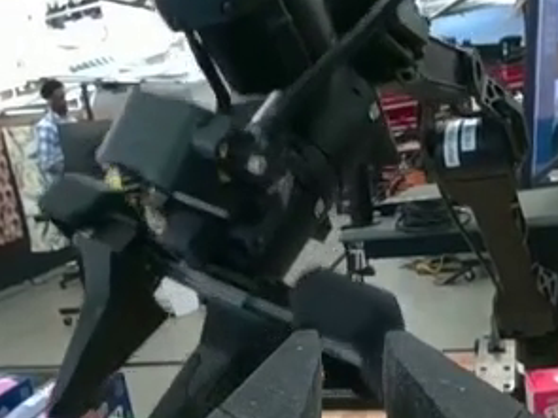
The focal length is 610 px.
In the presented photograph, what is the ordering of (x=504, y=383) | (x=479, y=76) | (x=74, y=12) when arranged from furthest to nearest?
(x=74, y=12) > (x=504, y=383) > (x=479, y=76)

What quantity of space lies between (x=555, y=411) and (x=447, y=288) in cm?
354.6

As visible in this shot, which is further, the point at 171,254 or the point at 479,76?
the point at 479,76

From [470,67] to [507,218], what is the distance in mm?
178

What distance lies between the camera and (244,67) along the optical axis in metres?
0.267

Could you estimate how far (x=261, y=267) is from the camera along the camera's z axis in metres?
0.259

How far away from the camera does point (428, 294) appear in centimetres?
389.3

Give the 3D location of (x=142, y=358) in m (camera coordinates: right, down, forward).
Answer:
(-0.824, 0.908, 3.688)

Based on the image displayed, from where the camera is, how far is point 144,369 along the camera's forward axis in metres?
3.577

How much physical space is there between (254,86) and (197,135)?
0.208 ft

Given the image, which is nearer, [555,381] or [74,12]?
[555,381]

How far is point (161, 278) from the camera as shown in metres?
0.292

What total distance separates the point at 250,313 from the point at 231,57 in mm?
110

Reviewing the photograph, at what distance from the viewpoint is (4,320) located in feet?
16.461

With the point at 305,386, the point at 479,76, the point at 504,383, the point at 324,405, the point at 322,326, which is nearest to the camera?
the point at 305,386

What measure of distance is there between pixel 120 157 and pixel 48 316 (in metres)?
5.084

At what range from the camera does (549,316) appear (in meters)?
0.685

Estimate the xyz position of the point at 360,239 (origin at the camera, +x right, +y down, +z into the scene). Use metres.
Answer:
(0.171, 0.065, 1.285)

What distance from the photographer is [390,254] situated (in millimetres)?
1255

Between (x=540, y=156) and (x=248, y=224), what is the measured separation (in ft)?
3.094

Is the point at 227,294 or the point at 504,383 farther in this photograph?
the point at 504,383

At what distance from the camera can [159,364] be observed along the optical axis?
3618mm

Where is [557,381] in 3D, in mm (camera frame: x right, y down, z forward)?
(252, 156, 537)
